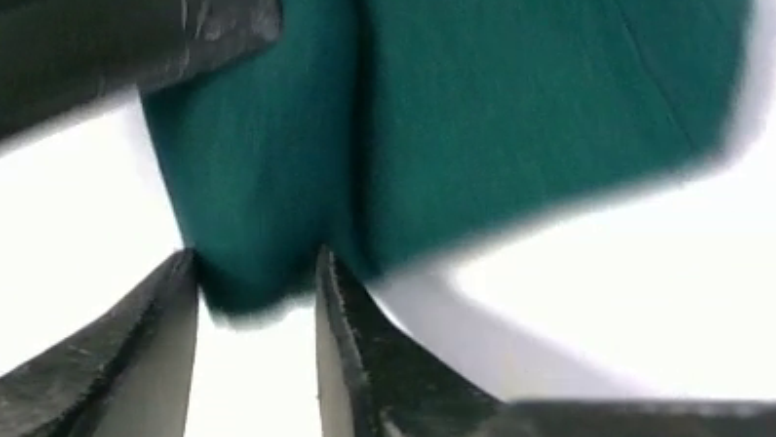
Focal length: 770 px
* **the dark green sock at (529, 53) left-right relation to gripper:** right
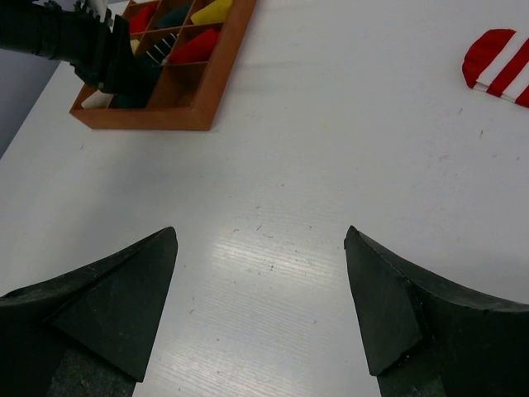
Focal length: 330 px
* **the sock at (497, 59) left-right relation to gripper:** right
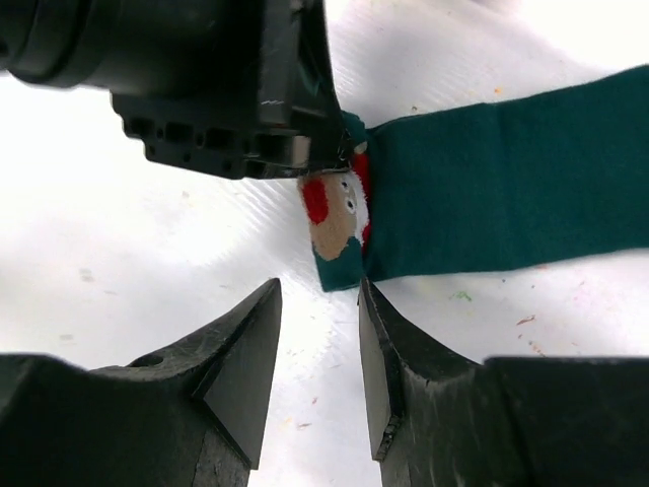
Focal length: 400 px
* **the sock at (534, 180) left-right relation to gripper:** right
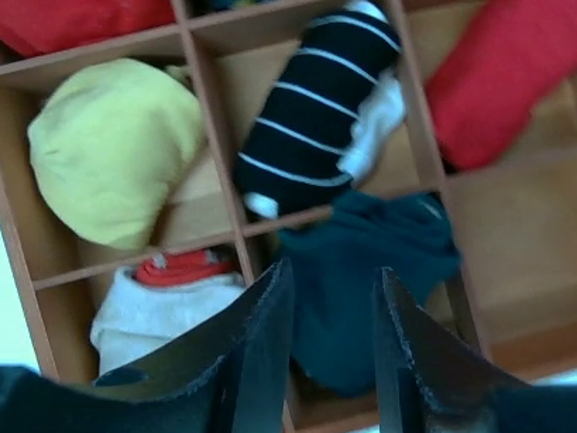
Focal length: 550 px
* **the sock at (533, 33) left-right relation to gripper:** right
